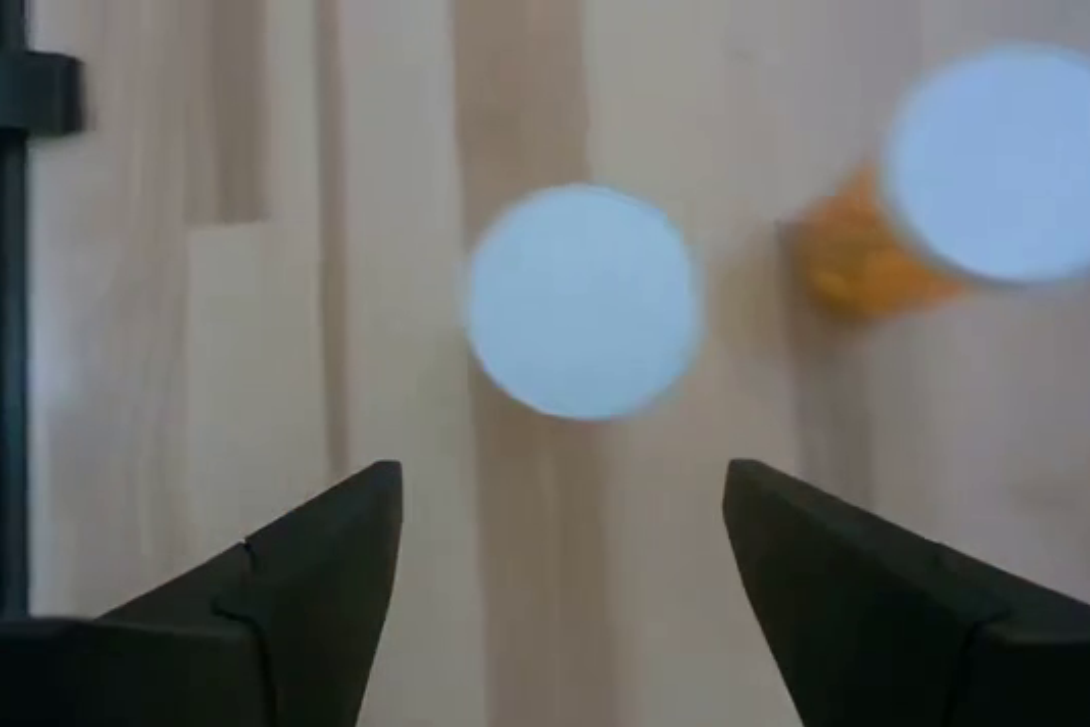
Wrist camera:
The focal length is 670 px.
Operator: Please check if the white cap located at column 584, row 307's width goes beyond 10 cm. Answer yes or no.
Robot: No
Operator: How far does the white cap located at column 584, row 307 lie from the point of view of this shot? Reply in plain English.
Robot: Its depth is about 12.8 cm.
